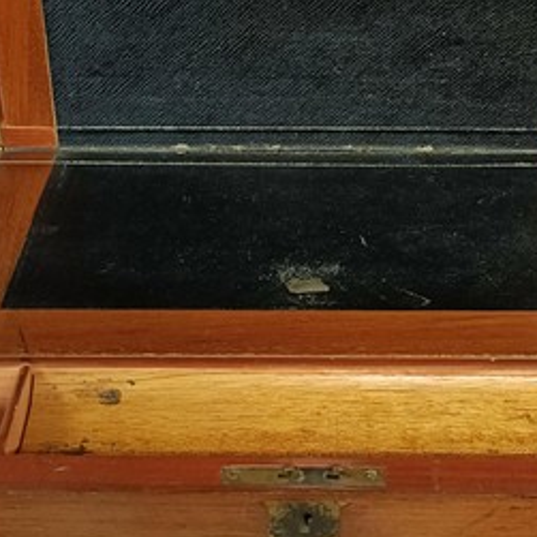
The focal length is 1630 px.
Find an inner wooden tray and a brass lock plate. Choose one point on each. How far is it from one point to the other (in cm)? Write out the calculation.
Inner wooden tray: at (304, 416), depth ≈ 70.9 cm
Brass lock plate: at (304, 525), depth ≈ 65.0 cm
Offset in the image plane ≈ 3.4 cm
Depth offset = 70.9 - 65.0 = 5.9 cm
Distance = sqrt(offset in the image plane^2 + depth offset^2) = sqrt(3.4^2 + 5.9^2) = 6.8 cm
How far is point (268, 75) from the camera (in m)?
0.82
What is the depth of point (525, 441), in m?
0.70
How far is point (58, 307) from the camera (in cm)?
72.5
